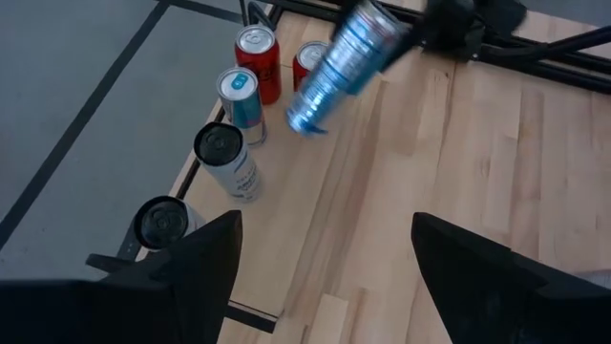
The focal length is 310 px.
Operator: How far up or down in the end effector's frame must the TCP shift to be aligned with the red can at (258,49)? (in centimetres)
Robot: up by 7.4 cm
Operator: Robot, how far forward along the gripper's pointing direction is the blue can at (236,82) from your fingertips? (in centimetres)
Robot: 31.6 cm
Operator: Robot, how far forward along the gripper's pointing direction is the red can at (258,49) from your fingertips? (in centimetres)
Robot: 36.9 cm
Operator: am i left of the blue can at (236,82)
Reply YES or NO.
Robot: NO
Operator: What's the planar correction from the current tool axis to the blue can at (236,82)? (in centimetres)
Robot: left by 10.3 cm; up by 3.2 cm
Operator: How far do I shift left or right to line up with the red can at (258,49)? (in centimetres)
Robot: left by 8.1 cm
